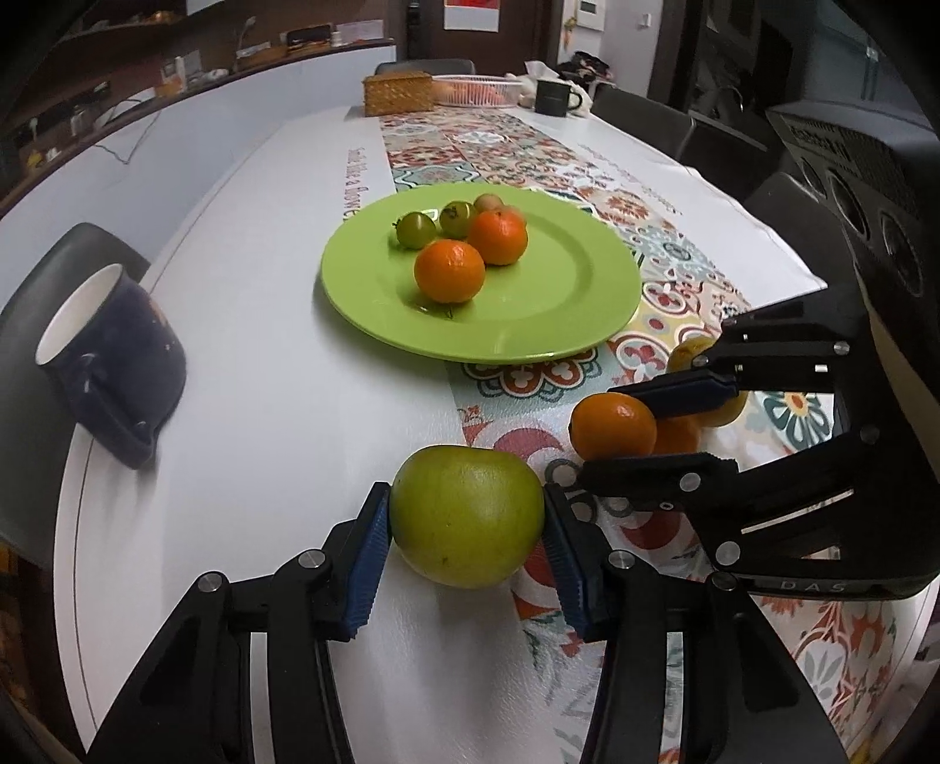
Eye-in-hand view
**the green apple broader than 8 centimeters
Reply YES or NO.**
NO

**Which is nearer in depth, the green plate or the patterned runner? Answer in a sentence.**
Looking at the green plate and the patterned runner, what sits nearer the lens is the green plate.

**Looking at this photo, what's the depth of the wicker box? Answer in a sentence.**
The range from the camera to the wicker box is 57.0 centimeters.

